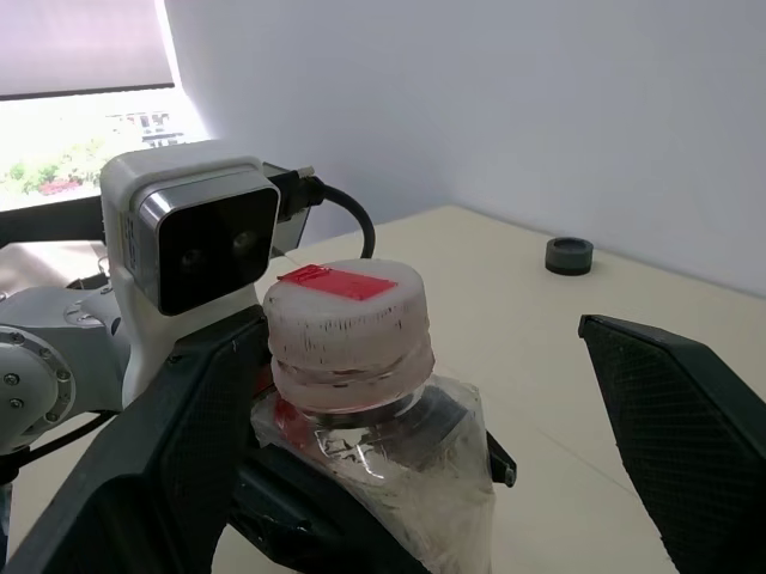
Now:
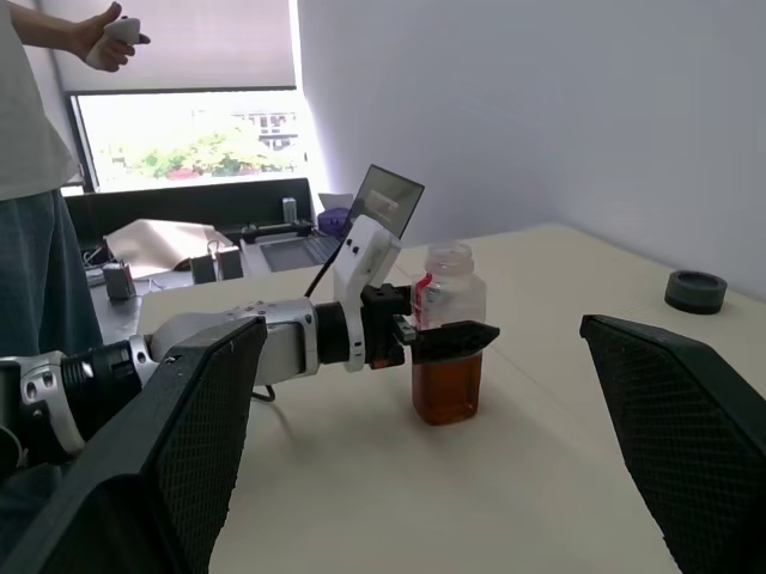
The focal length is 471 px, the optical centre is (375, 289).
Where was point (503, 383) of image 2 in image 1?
hidden
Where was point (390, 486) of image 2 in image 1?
hidden
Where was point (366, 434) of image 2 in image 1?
hidden
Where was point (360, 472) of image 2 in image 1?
hidden
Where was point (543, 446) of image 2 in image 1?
hidden
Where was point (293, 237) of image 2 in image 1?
hidden
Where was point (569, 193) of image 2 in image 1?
[455, 173]
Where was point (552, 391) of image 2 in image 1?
[451, 367]
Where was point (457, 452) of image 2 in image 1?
hidden
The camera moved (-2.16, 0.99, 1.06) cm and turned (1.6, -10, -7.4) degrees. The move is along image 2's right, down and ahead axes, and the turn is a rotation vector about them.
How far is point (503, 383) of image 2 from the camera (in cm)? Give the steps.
Same point in image 1: hidden, so can't triangulate
Depth by eye ≈ 44.3 cm
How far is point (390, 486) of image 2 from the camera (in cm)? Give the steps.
Same point in image 1: hidden, so can't triangulate
Depth by eye ≈ 34.0 cm
